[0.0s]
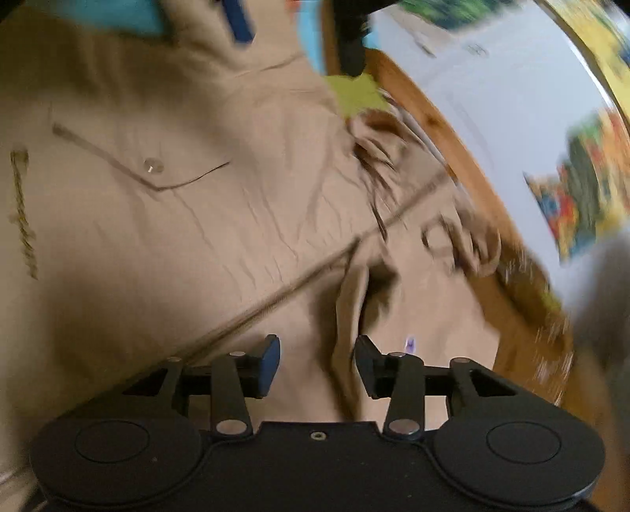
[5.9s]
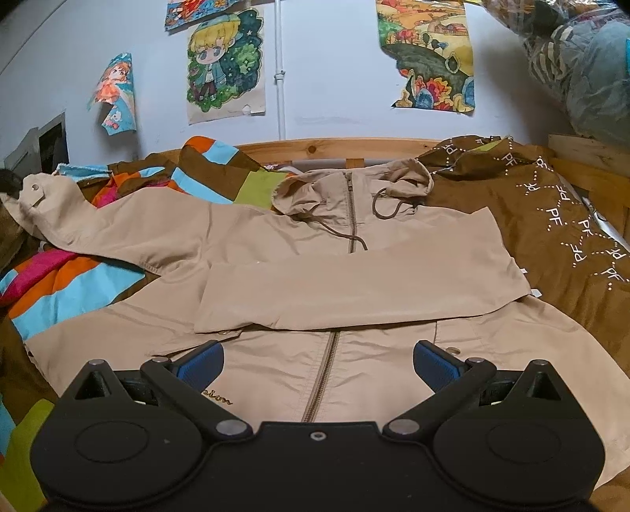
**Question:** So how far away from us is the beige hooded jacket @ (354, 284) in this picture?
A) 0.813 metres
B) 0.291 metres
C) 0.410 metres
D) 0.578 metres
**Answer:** C)

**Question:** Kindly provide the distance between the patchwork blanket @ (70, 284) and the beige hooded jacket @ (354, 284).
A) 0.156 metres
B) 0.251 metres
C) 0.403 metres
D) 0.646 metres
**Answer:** C)

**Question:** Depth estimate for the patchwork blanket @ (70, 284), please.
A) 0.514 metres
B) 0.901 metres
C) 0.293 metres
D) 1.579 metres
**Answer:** C)

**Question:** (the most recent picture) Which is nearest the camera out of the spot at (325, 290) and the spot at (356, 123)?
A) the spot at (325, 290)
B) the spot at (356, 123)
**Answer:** A)

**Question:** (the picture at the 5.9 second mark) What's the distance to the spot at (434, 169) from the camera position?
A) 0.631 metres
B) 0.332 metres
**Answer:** A)

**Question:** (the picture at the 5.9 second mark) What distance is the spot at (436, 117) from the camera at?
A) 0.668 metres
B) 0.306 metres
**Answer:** A)

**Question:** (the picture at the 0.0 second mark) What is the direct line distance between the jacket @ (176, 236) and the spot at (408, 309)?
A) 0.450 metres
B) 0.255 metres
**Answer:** B)

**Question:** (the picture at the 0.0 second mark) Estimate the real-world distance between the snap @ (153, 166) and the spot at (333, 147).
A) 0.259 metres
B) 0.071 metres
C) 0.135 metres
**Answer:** A)

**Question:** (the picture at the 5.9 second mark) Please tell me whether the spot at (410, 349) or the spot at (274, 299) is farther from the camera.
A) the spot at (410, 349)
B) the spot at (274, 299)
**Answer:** B)

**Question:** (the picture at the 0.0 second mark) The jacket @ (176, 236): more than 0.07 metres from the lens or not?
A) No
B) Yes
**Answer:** B)

